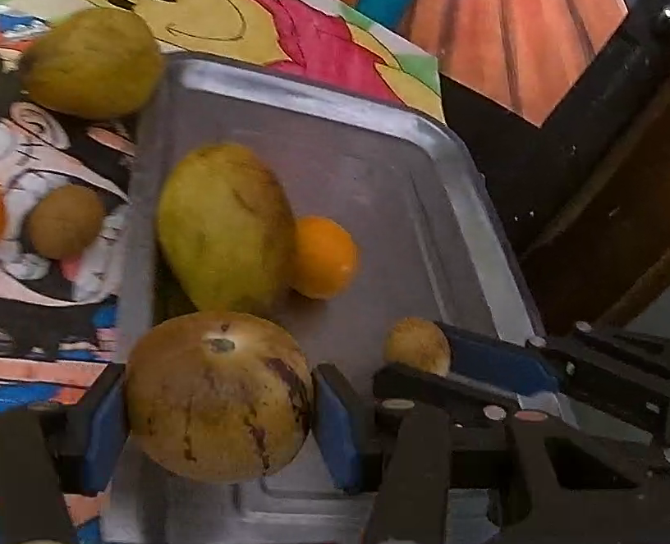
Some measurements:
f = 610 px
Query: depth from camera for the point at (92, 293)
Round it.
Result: around 21 centimeters
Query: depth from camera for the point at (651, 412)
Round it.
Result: around 20 centimeters
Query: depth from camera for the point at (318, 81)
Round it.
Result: around 36 centimeters
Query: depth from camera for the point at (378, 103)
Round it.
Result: around 37 centimeters
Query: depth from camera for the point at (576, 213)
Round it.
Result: around 97 centimeters
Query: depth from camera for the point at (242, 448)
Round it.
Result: around 13 centimeters
